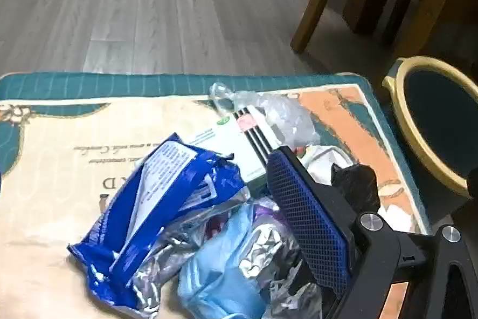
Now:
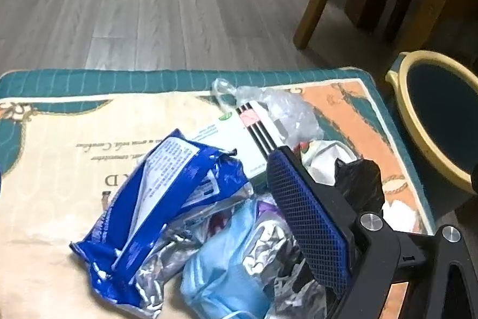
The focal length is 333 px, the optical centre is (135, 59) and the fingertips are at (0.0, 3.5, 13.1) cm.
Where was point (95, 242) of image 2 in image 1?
[93, 244]
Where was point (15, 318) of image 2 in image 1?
out of view
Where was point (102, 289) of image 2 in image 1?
[99, 290]
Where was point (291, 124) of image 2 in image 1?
[288, 129]
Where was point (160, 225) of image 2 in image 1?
[157, 228]
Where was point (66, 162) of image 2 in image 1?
[64, 164]
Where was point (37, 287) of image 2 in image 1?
[36, 288]
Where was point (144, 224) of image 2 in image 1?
[141, 227]
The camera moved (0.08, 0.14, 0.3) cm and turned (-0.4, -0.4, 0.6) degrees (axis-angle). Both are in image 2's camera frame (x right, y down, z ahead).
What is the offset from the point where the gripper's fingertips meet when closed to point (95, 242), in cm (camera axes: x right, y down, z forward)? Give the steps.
Match in image 1: (93, 244)
Lens distortion: too large to triangulate
Depth ~ 23.6 cm
Right of the camera ~ -3.2 cm
Down from the camera ~ 14.5 cm
Offset = (right, down, depth) - fingertips = (-3.2, 14.5, 23.6) - (0.0, 3.5, 13.1) = (-3.2, 11.0, 10.5) cm
Between the fingers? no
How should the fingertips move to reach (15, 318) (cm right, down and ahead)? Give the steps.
Match in image 1: out of view, so can't triangulate
Depth ~ 19.5 cm
Right of the camera ~ -9.7 cm
Down from the camera ~ 20.8 cm
Offset = (right, down, depth) - fingertips = (-9.7, 20.8, 19.5) - (0.0, 3.5, 13.1) = (-9.7, 17.3, 6.4) cm
Between the fingers? no
